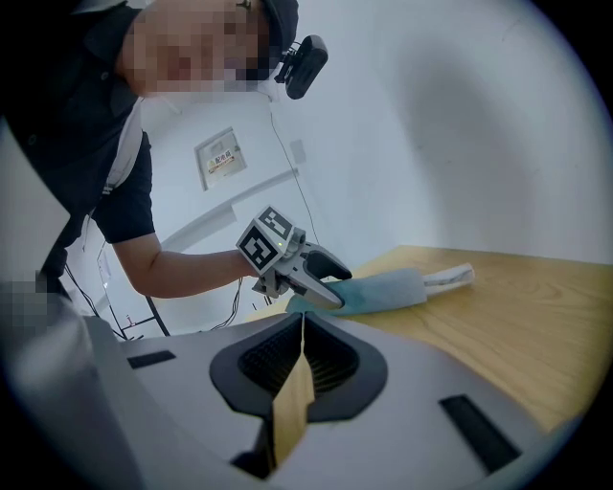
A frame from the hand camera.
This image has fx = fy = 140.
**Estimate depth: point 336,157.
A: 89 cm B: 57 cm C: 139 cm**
B

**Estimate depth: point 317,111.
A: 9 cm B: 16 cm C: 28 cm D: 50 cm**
D

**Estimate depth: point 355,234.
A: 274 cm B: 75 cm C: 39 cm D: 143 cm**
B

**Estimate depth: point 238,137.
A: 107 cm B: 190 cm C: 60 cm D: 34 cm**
A

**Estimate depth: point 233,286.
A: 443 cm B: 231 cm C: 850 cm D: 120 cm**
D

